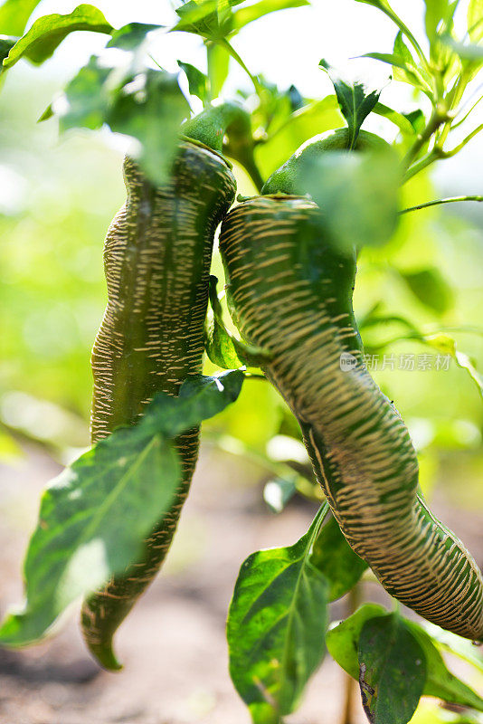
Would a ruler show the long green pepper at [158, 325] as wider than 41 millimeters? No.
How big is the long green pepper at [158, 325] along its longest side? About 166 millimeters.
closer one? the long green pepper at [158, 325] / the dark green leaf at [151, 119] It's the dark green leaf.
